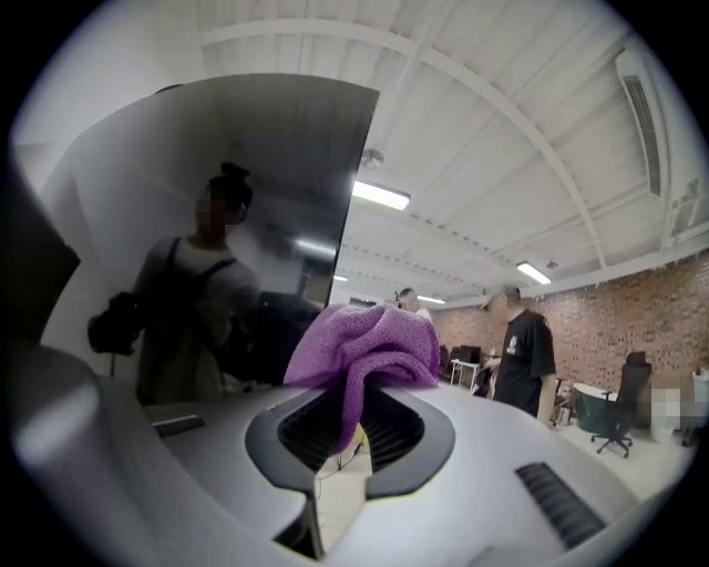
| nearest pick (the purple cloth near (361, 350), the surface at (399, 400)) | The surface at (399, 400). |
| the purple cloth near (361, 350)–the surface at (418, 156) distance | 74.0 in. |
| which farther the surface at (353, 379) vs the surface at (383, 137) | The surface at (383, 137). |
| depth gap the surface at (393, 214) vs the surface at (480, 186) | 33.8 in. |
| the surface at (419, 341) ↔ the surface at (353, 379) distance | 1.8 in. |
